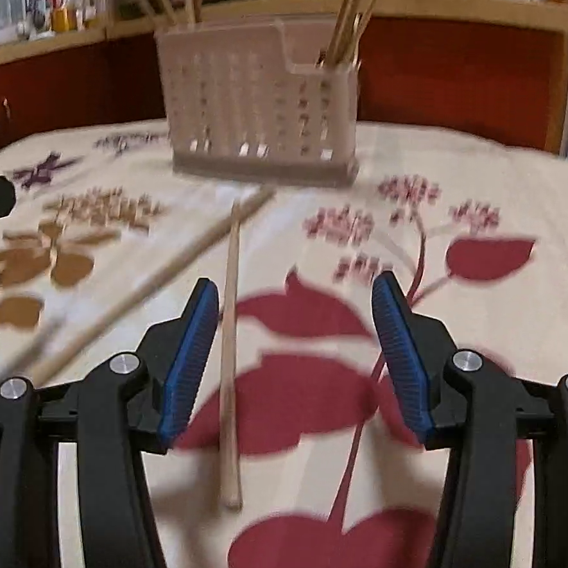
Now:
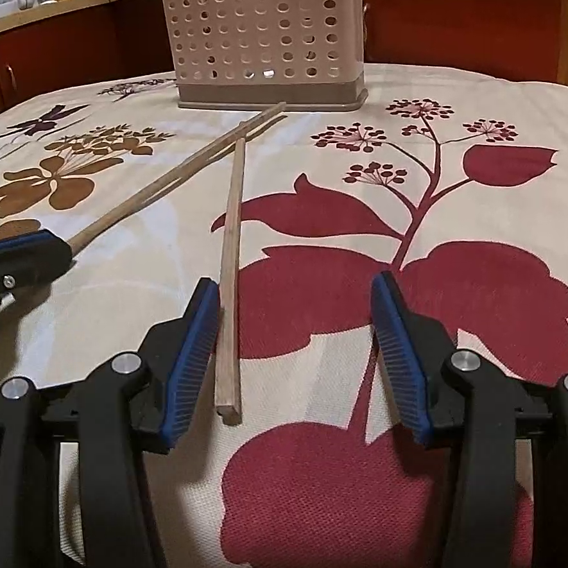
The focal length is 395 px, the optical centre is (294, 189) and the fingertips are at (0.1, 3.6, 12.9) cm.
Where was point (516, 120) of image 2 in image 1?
[502, 201]
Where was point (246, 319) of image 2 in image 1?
[244, 421]
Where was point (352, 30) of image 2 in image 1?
[346, 112]
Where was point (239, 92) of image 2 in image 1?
[232, 165]
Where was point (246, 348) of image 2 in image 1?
[244, 448]
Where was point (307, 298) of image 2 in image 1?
[296, 401]
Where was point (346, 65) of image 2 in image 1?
[339, 147]
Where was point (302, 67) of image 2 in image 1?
[295, 145]
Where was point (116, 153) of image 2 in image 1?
[114, 224]
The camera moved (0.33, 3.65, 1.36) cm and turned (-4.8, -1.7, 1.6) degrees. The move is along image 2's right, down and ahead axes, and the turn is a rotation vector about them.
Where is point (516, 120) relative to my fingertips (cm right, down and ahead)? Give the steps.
In image 1: (502, 201)
Lens distortion: too large to triangulate
Depth by eye ≈ 28.1 cm
Right of the camera ≈ 18.1 cm
Down from the camera ≈ -5.6 cm
Offset = (right, down, depth) − fingertips = (18.1, -5.6, 28.1) − (0.1, 3.6, 12.9) = (18.0, -9.2, 15.2) cm
If I closed now, would that point be between the fingertips? no
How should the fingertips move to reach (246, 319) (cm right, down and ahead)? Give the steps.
In image 1: (244, 421)
Lens distortion: too large to triangulate
Depth by eye ≈ 13.4 cm
Right of the camera ≈ -1.7 cm
Down from the camera ≈ 4.6 cm
Offset = (right, down, depth) − fingertips = (-1.7, 4.6, 13.4) − (0.1, 3.6, 12.9) = (-1.8, 1.0, 0.5) cm
If I closed now, would that point be between the fingertips? maybe
